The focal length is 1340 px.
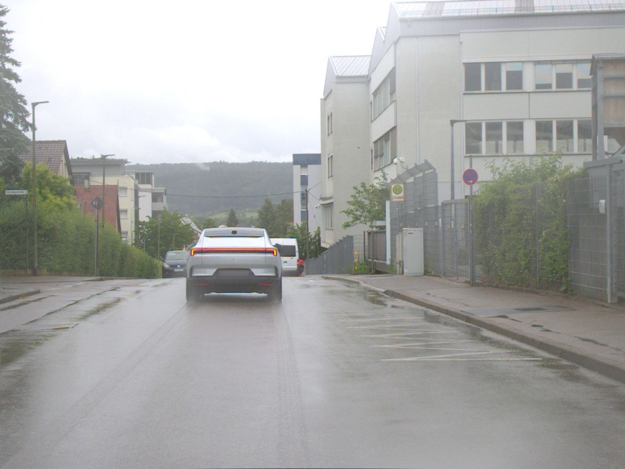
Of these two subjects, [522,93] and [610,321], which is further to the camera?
[522,93]

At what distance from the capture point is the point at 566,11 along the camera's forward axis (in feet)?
236

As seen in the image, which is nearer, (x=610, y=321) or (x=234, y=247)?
(x=610, y=321)

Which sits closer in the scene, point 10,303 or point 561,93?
point 10,303

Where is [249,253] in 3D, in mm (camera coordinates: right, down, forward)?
(-1242, 376, 26268)

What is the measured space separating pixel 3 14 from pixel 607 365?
41.1 meters

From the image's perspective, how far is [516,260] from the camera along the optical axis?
2937 cm

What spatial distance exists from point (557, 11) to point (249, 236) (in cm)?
4858

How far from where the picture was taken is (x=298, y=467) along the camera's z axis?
8.25 metres

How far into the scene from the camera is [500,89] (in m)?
78.0

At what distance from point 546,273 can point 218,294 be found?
6.53 meters

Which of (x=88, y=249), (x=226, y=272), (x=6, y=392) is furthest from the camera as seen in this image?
(x=88, y=249)

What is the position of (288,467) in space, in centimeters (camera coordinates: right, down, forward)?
(-15, 143, 830)

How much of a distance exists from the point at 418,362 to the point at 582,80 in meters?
64.9

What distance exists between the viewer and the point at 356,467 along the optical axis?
831 centimetres

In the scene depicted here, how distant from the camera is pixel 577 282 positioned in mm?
23898

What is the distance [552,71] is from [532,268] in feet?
151

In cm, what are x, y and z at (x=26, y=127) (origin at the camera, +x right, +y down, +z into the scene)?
(-1079, -402, 5041)

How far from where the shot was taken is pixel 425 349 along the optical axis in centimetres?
1629

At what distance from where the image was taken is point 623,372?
12749 mm

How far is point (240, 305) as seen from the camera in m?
26.2

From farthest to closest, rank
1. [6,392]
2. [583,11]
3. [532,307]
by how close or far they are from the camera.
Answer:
[583,11], [532,307], [6,392]

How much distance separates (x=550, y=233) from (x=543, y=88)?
155 ft
